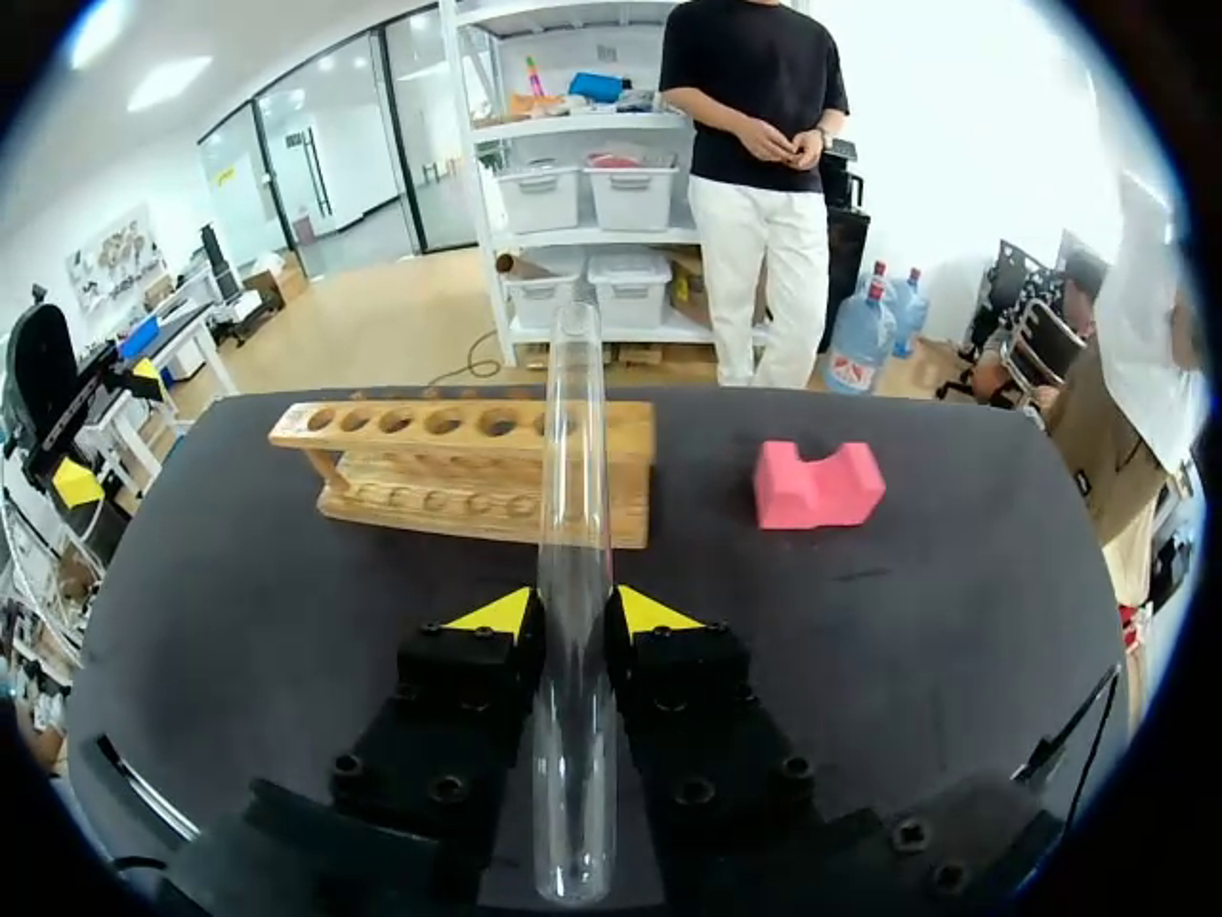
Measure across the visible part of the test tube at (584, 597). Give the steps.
Real span ~ 1.9 cm
Endpoints: (539, 597), (610, 597)
Span in the image = 610 - 539 = 71 px
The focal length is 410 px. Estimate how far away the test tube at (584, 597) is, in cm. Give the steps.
Depth = focal length * real span / span in the image = 410 * 1.9 / 71 = 11.0 cm
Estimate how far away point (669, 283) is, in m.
1.54
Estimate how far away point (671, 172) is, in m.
1.01
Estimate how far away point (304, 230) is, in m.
3.08
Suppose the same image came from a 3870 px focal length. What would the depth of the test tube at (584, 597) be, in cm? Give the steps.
Depth = focal length * real span / span in the image = 3870 * 1.9 / 71 = 103.6 cm
